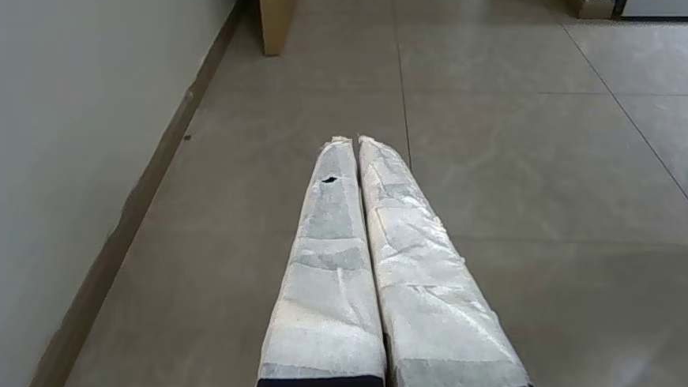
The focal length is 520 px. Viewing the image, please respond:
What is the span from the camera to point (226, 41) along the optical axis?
175.4 centimetres

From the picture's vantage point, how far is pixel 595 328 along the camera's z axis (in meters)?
0.920

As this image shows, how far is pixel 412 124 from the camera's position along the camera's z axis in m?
1.398

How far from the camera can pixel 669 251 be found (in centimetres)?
106.5

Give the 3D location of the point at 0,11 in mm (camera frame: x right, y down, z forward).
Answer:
(-452, -239, 638)

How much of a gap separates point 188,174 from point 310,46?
76.2 cm

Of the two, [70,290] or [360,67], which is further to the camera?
[360,67]

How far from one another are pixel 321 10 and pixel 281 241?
127.7cm

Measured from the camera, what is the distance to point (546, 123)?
4.631 feet

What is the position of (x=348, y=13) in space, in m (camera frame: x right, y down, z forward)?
(0.015, -0.700, 1.993)

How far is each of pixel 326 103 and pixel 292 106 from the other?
0.324 feet

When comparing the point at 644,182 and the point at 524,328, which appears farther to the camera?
the point at 644,182

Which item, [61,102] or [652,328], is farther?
[652,328]

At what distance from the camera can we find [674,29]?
1.881 metres

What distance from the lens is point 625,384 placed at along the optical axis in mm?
842

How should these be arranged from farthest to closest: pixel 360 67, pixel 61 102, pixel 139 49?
1. pixel 360 67
2. pixel 139 49
3. pixel 61 102

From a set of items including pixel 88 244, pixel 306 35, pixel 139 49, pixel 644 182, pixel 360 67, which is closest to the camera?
pixel 88 244

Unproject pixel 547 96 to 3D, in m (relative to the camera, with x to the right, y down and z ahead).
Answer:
(0.584, -0.281, 1.521)

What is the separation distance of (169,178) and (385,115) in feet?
1.985

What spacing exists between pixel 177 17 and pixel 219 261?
681 millimetres

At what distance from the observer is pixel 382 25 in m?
1.912

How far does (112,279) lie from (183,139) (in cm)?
47.9

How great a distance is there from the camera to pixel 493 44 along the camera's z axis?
5.843ft
